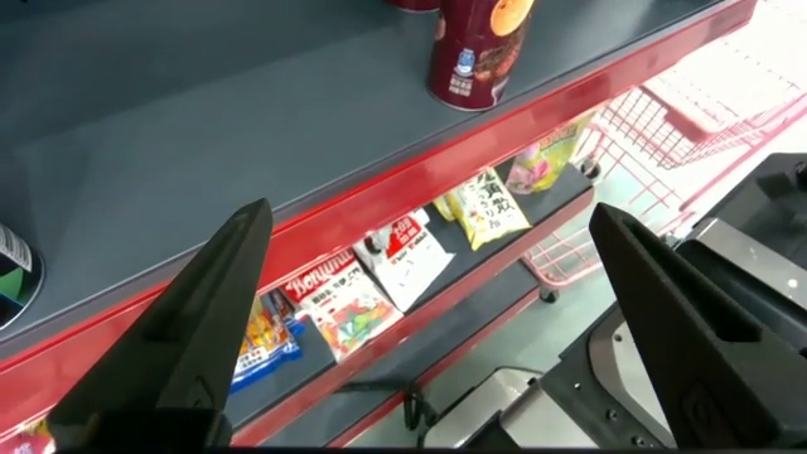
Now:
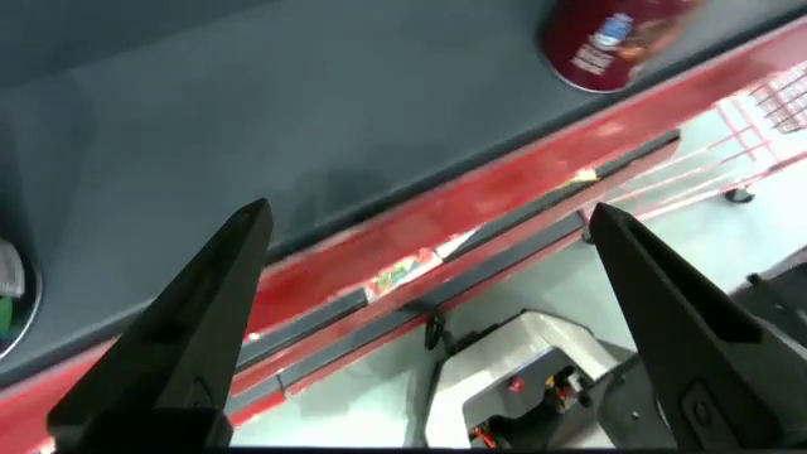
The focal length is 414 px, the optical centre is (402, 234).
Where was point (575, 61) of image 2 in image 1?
[451, 88]
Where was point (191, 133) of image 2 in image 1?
[168, 158]
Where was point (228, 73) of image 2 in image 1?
[197, 120]
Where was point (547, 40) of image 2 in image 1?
[431, 80]
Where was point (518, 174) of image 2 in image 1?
[424, 169]
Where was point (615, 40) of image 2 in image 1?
[469, 68]
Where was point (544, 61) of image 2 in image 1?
[432, 95]
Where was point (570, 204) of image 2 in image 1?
[512, 253]
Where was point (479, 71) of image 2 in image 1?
[385, 104]
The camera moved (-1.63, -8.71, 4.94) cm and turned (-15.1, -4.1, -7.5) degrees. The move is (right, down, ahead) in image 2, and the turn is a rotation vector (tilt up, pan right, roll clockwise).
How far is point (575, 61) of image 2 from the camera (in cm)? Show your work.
In image 1: (451, 88)
Lens distortion: small
Without the rotation = (451, 88) rotated by (15.1, 4.1, 7.5) degrees = (520, -42)
Shift in y = -42 - 61 = -103 px
Pixels from centre = -42 - 234 = -276 px
Depth = (focal length · move down - pixels from centre · move ahead) / shift = (414 · (-8.71) - (-276) · 4.94) / (-103) = (-3605.94 - (-1363.44)) / (-103) = -2242.5 / (-103) = 21.8 cm
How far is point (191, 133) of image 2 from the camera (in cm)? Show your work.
In image 1: (168, 158)
Lens distortion: small
Without the rotation = (168, 158) rotated by (15.1, 4.1, 7.5) degrees = (205, 11)
Shift in y = 11 - 133 = -122 px
Pixels from centre = 11 - 234 = -223 px
Depth = (focal length · move down - pixels from centre · move ahead) / shift = (414 · (-8.71) - (-223) · 4.94) / (-122) = (-3605.94 - (-1101.62)) / (-122) = -2504.32 / (-122) = 20.5 cm
